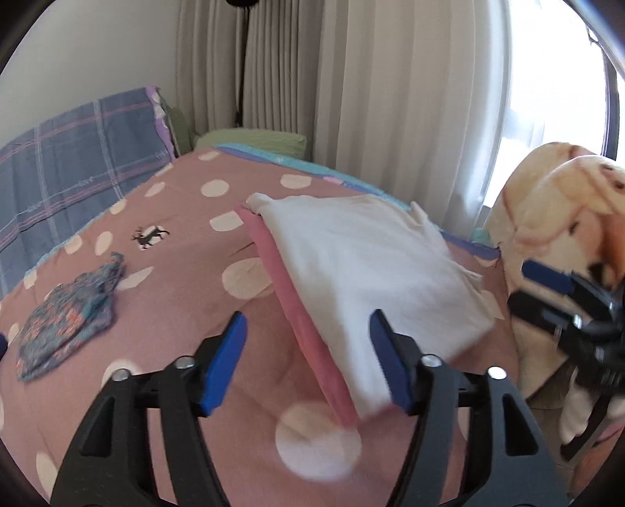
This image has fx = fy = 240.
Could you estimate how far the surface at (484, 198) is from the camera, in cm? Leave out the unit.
74.0
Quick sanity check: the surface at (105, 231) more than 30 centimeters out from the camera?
Yes
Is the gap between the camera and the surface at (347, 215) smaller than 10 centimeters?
No
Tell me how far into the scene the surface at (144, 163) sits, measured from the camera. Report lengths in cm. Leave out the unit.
74.2
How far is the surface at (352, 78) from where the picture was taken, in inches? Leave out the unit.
26.7
